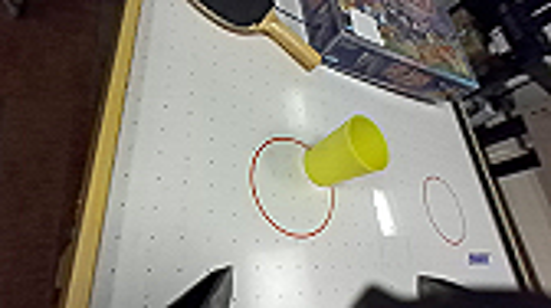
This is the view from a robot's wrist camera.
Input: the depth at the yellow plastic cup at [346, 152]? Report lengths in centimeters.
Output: The yellow plastic cup at [346, 152] appears at a camera distance of 31.7 cm.
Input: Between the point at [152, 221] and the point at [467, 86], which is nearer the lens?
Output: In this photo, of the point at [467, 86] and the point at [152, 221], the one closer to the camera is the point at [152, 221].
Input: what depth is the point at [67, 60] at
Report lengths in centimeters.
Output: In camera coordinates, the point at [67, 60] has a depth of 101.6 cm.
